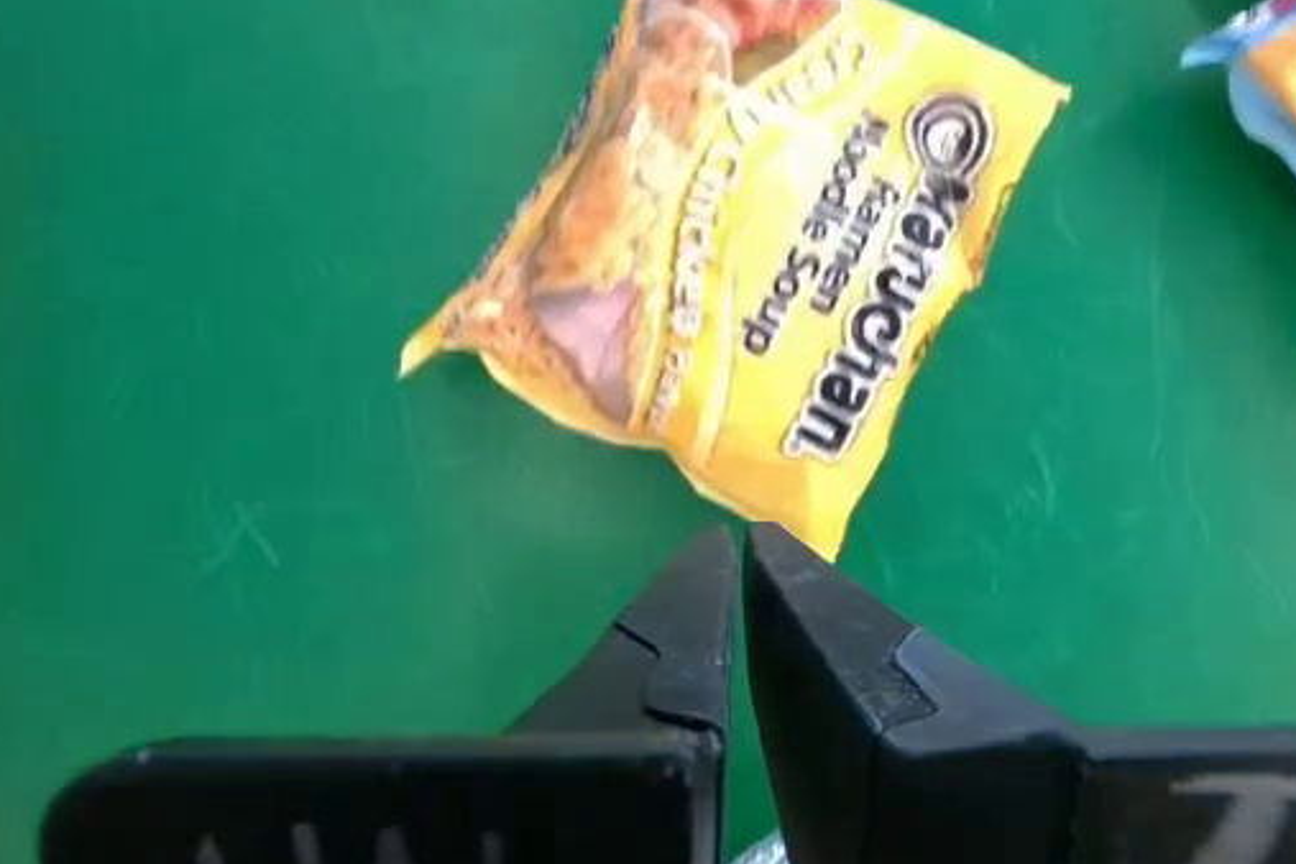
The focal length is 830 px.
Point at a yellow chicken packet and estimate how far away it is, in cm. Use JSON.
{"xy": [732, 267], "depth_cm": 19.3}
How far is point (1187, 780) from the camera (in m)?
0.035
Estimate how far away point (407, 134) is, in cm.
24.2
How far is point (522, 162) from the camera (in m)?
0.241
